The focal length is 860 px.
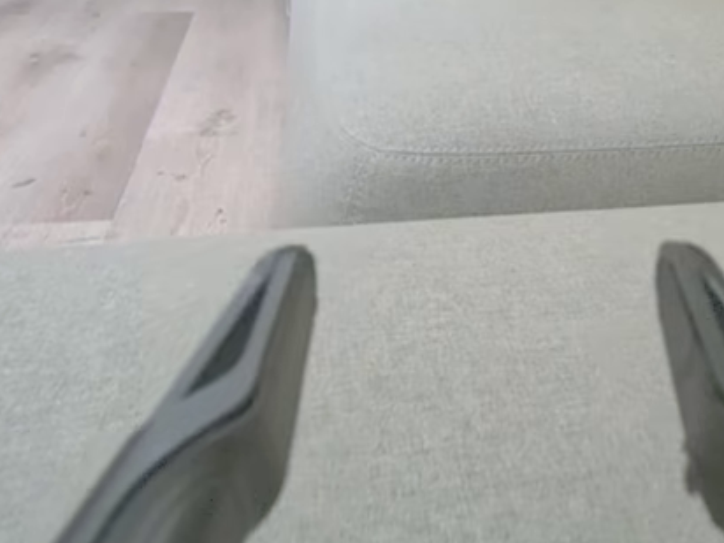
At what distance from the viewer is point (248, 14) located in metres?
2.278

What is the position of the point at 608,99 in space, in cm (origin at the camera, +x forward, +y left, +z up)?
(60.4, -18.1, 12.6)

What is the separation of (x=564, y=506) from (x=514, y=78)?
1.519 feet

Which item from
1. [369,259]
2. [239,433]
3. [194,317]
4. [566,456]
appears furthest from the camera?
[369,259]

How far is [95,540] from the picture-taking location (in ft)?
0.229

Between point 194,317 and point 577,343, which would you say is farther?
point 194,317

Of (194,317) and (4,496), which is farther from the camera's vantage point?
(194,317)

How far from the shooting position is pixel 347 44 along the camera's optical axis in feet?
2.481

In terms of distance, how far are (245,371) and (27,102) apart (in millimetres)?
1737

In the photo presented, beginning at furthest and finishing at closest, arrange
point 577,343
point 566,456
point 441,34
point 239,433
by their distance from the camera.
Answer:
1. point 441,34
2. point 577,343
3. point 566,456
4. point 239,433

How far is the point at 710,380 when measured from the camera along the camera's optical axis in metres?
0.080

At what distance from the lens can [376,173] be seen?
58.1 centimetres

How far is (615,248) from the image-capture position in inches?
14.05

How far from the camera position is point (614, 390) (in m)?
0.263

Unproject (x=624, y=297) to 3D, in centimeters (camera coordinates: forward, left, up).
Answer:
(31.4, -9.9, -1.0)

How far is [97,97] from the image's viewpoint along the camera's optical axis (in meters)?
1.693

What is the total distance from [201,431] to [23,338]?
25.8 centimetres

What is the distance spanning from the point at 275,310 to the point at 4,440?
20.0cm

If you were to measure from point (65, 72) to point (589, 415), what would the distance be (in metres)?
1.776

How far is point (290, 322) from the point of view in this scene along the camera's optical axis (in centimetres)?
9.6

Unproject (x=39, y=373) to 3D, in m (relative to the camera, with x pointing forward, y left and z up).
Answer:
(0.295, 0.103, -0.032)

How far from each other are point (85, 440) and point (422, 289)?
0.426ft

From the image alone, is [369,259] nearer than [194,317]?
No
